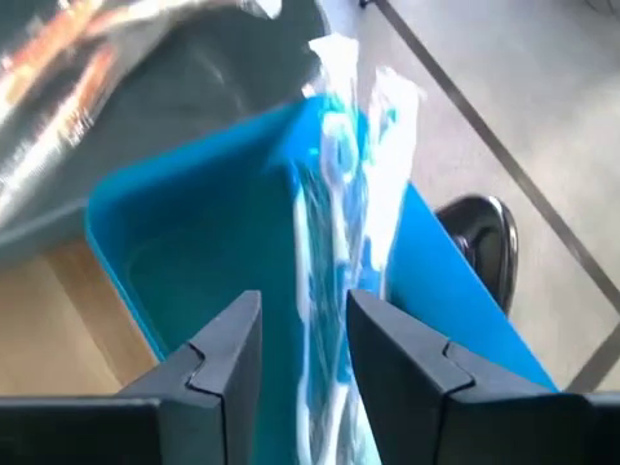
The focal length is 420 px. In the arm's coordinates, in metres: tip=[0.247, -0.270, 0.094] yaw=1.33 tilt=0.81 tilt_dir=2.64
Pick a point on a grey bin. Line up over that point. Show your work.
Grey bin: pixel (231, 66)
Going straight down, the gripper lands at: (237, 354)
Gap right in the picture ≈ -0.013 m
Gap up in the picture ≈ 0.152 m
Picture right, in the arm's axes = (cos(yaw), sin(yaw)) = (cos(1.33), sin(1.33)) = (0.238, 0.971)
Picture up, in the arm's axes = (-sin(yaw), cos(yaw)) = (-0.971, 0.238)
Move = gap right × picture right + gap up × picture up = -0.013 × (0.238, 0.971) + 0.152 × (-0.971, 0.238) = (-0.151, 0.024) m
New position = tip + move = (0.247, -0.270) + (-0.151, 0.024) = (0.096, -0.246) m
Length of the move = √((-0.151)² + 0.024²) = 0.153 m
Lined up before the move (within 0.02 m)? 0.153 ≥ 0.02, so no
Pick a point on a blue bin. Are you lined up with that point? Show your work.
Blue bin: pixel (191, 212)
Going straight down, the gripper lands at: (237, 354)
Gap right in the picture ≈ -0.027 m
Gap up in the picture ≈ 0.067 m
Picture right, in the arm's axes = (cos(yaw), sin(yaw)) = (cos(1.33), sin(1.33)) = (0.238, 0.971)
Picture up, in the arm's axes = (-sin(yaw), cos(yaw)) = (-0.971, 0.238)
Move = gap right × picture right + gap up × picture up = -0.027 × (0.238, 0.971) + 0.067 × (-0.971, 0.238) = (-0.071, -0.010) m
New position = tip + move = (0.247, -0.270) + (-0.071, -0.010) = (0.176, -0.280) m
Length of the move = √((-0.071)² + (-0.010)²) = 0.072 m
Lined up (within 0.02 m)? 0.072 ≥ 0.02, so no
